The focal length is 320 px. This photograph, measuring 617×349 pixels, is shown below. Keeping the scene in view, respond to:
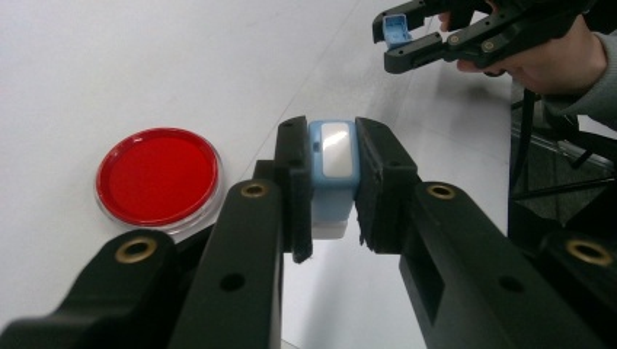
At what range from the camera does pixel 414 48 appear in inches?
8.69

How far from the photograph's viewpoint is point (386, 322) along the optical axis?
192mm

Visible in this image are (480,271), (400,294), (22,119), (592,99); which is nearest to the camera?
(480,271)

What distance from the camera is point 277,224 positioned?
68 mm

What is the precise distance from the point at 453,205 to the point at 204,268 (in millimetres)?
56

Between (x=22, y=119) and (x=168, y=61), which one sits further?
(x=168, y=61)

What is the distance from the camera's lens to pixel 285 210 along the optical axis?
8.8 cm

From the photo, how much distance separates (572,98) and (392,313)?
24.8cm

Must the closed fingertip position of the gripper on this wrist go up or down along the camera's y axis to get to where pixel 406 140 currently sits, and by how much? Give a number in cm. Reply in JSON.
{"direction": "up", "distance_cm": 2.6}

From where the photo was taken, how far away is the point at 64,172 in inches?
8.38

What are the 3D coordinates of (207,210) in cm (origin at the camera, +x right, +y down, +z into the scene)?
(-6.7, 2.3, 20.9)

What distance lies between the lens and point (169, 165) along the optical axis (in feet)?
0.699

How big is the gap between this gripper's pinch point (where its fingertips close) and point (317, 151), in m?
0.006

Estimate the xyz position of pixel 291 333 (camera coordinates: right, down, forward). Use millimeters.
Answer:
(-10, 92, 181)

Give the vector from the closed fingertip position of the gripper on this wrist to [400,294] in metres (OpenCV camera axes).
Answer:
(0.054, 0.082, 0.094)

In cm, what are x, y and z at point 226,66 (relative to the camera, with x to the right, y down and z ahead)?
(-7.7, -10.1, 29.3)

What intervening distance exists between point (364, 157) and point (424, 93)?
9.89 inches

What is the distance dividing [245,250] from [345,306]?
15.2 centimetres

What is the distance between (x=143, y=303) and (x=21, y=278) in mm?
187

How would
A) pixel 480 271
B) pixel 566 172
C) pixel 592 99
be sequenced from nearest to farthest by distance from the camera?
pixel 480 271 < pixel 592 99 < pixel 566 172

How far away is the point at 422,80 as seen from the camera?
0.326m

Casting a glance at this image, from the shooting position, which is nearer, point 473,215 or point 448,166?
point 473,215

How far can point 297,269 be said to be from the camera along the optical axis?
0.659 feet

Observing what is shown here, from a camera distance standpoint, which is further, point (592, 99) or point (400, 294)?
point (592, 99)

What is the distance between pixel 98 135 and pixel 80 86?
2.20 inches

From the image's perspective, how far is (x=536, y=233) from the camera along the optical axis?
36.7cm

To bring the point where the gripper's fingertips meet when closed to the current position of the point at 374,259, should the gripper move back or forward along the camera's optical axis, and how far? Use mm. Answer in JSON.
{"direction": "forward", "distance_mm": 103}
